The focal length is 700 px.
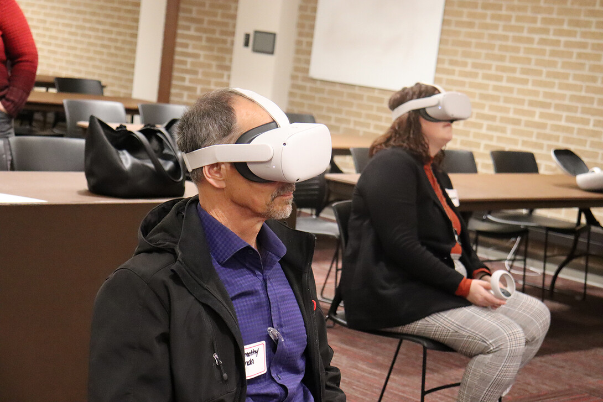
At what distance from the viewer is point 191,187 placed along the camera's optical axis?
2836 mm

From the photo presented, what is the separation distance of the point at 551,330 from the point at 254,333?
331cm

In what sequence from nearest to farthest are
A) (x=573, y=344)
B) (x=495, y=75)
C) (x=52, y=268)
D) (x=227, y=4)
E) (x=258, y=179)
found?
(x=258, y=179) < (x=52, y=268) < (x=573, y=344) < (x=495, y=75) < (x=227, y=4)

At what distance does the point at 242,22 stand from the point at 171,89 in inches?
43.2

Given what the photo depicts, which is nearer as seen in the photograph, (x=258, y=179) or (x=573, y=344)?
(x=258, y=179)

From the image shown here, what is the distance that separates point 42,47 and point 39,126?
4.64 feet

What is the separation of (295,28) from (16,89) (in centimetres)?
481

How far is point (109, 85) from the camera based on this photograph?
395 inches

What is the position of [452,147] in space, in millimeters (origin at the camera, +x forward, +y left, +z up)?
(6676, -1443, 514)

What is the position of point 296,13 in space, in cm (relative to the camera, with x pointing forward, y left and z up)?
(773, 6, 208)

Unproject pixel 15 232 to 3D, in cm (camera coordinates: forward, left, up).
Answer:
(209, 86, -9)

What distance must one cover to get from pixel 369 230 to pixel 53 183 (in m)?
1.17

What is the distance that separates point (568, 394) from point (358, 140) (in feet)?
9.94

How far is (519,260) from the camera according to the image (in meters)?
5.86

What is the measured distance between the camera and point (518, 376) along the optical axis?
3.47m

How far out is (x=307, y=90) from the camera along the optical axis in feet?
25.3

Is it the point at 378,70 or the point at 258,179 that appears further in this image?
the point at 378,70

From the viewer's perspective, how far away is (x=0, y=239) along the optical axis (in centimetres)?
207

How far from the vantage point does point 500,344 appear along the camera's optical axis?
2371 millimetres

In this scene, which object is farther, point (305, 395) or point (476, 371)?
point (476, 371)

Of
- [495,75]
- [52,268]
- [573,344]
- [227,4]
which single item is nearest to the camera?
[52,268]

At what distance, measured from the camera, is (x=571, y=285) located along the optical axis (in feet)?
17.8

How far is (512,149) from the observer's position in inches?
247
